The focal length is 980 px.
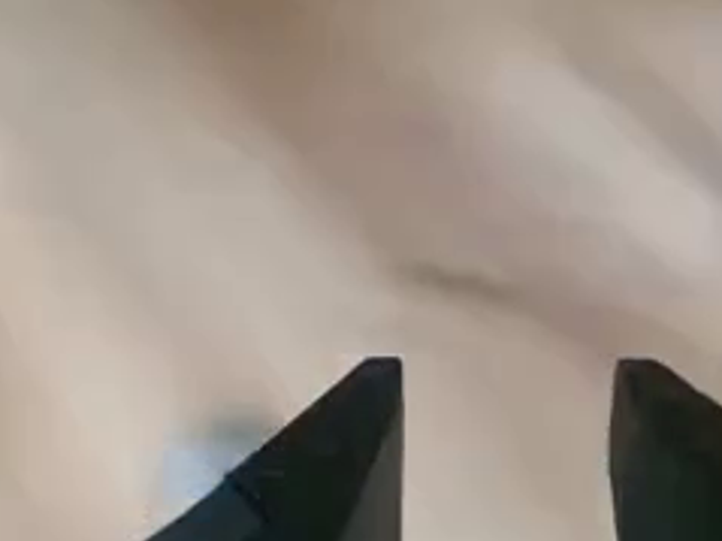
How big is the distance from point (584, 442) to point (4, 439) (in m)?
0.21

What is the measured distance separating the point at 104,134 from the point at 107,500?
0.429 ft

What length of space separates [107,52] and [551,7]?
162 millimetres

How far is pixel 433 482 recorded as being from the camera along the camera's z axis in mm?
315

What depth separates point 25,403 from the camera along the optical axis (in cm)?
36.9

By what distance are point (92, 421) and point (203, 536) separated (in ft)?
1.01

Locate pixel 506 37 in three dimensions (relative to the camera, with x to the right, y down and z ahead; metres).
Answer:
(0.046, -0.074, 0.307)

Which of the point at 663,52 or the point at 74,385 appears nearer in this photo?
the point at 663,52

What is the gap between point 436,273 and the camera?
0.32 metres

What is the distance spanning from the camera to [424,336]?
1.039ft

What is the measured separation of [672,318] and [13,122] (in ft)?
0.81

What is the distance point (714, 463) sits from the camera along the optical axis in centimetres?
7.8

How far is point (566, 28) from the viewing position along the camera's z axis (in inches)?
11.82

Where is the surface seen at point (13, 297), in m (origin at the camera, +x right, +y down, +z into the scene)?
(-0.128, 0.010, 0.371)

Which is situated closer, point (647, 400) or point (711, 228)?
point (647, 400)

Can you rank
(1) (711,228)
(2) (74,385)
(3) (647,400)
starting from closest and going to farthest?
(3) (647,400), (1) (711,228), (2) (74,385)

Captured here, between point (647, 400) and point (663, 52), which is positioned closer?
point (647, 400)

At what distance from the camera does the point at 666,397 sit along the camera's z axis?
3.64 inches

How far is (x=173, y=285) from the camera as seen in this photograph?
1.142 ft

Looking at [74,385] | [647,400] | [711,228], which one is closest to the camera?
[647,400]

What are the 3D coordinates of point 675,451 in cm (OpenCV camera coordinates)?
(2.7, 1.5, 8.2)

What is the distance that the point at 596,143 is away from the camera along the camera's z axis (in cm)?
29.7

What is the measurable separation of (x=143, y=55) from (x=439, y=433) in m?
0.17
